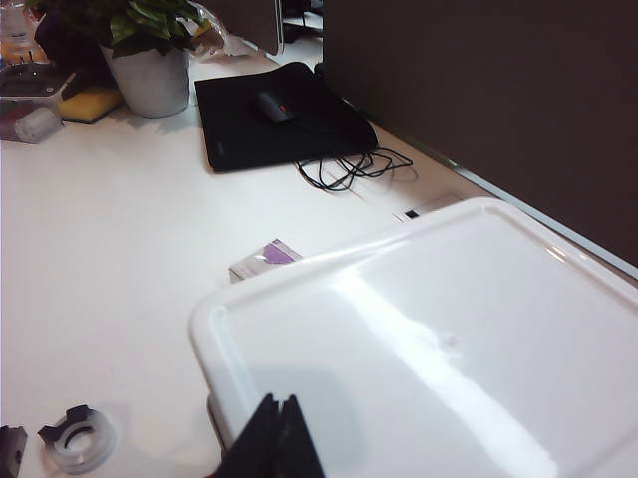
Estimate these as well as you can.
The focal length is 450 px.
**How much should the claw move across and up or down to aim at the tape at (79, 440)?**
Move the gripper 20.6 centimetres to the left and 27.2 centimetres down.

**Would a 10 centimetres advance of the TCP along its approach vector fall short of the tape at (79, 440)?**
Yes

